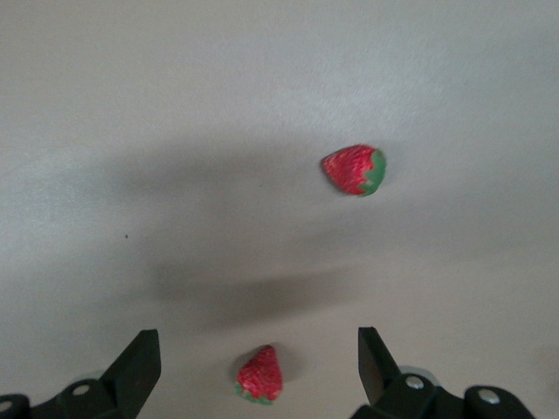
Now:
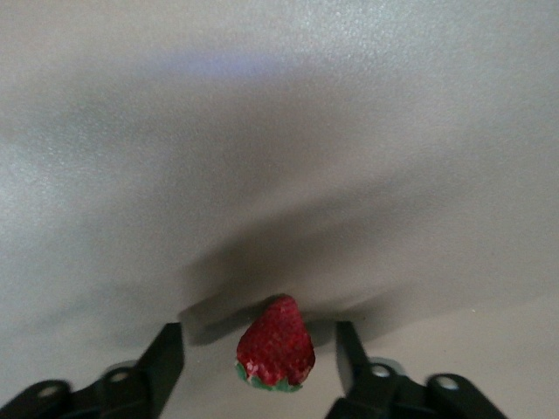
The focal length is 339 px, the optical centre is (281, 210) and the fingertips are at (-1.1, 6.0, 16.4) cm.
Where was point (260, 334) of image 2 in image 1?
[251, 367]
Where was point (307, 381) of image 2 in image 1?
[279, 397]
